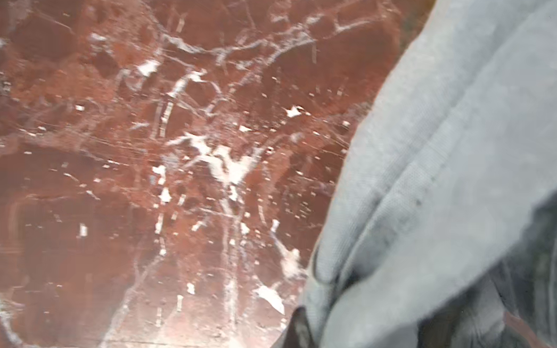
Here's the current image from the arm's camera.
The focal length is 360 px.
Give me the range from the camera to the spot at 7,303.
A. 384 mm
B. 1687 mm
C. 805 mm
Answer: A
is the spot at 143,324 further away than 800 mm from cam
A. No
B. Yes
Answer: A
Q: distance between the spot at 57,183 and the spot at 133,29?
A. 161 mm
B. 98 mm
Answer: A
